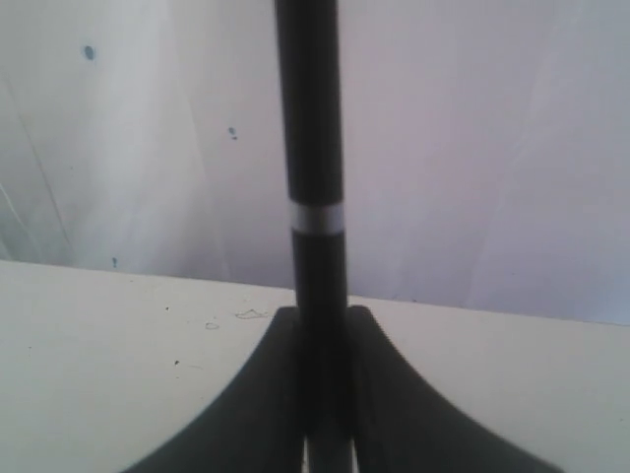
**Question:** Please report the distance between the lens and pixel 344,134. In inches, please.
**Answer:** 14.5

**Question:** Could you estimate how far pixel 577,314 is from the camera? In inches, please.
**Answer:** 18.4

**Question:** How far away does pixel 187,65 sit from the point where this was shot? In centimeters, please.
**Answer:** 34.1

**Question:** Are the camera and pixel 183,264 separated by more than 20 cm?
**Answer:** yes

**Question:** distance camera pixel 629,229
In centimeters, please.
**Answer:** 39.7

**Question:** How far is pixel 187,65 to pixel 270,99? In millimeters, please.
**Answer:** 61

